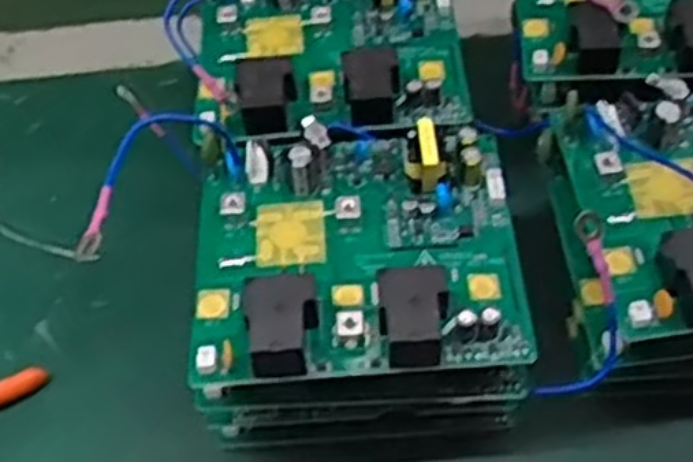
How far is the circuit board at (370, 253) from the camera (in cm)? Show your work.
Opposite edges: (194, 270), (521, 268)
Physical span ≈ 13.4 cm
Span in pixels = √((521 - 194)² + (270 - 268)²) = 327 px
Focal length ≈ 940 px
Distance = focal length × physical span / span in pixels = 940 × 13.4 / 327 = 38.5 cm
